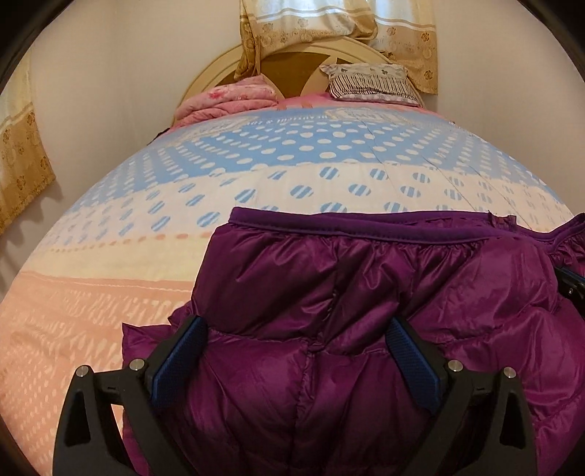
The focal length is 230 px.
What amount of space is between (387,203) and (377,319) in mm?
187

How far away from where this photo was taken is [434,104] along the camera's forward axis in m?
1.21

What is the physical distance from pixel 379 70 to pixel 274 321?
1613 mm

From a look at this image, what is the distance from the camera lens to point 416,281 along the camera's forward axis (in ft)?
0.30

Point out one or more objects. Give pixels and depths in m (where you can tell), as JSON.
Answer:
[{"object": "round headboard", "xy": [292, 60], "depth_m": 1.120}, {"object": "folded pink blanket", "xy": [227, 100], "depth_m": 0.963}, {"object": "striped pillow", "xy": [369, 82], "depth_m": 1.022}, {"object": "bed", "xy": [91, 293]}, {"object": "purple puffer jacket", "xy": [329, 278], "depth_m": 0.094}]

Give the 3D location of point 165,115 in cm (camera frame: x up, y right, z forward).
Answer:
(114.4, -108.4, 141.0)

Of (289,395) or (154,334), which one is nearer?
(289,395)

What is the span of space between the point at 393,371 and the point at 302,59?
1700mm

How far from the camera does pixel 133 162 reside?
62.4 cm

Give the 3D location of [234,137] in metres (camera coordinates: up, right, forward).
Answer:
(0.319, -0.164, 0.554)

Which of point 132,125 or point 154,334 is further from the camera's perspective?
point 132,125

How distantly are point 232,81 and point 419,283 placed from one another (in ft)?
5.74

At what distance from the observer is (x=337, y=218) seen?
97 mm

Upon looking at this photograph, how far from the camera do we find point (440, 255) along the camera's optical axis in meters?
0.09

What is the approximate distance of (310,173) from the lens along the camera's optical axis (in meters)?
0.31

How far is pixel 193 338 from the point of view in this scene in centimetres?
8.7

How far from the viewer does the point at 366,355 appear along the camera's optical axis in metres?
0.09

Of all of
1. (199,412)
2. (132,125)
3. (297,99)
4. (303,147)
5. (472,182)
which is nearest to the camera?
(199,412)
